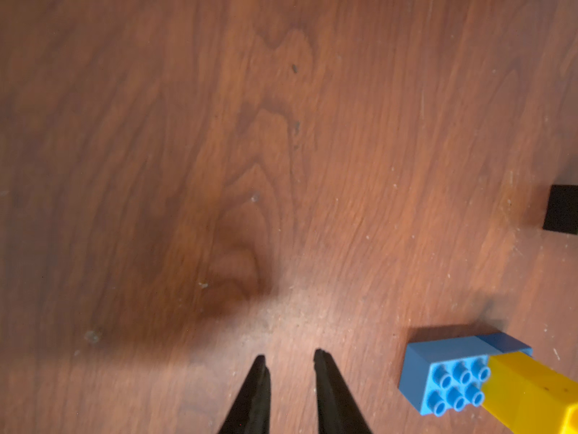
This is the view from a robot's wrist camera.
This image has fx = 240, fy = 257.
What's the camera's distance to the surface at (365,101), in mm?
117 millimeters
which one closer to camera, the surface at (483,187) or the surface at (150,401)?
the surface at (150,401)
which one is more distant the surface at (359,39) or the surface at (386,296)
the surface at (386,296)
does the surface at (394,76) sit further than 200 millimeters away from the lens
(Y/N)
N
Give the depth of the surface at (408,185) relative to the camera. I need it in mm.
132 millimeters
Estimate how far the surface at (483,187) lies from the surface at (394,76) in the physical scene. I need it in mm.
90 millimeters
How far off is the surface at (386,296) from the surface at (359,39), in mm?
126 millimeters
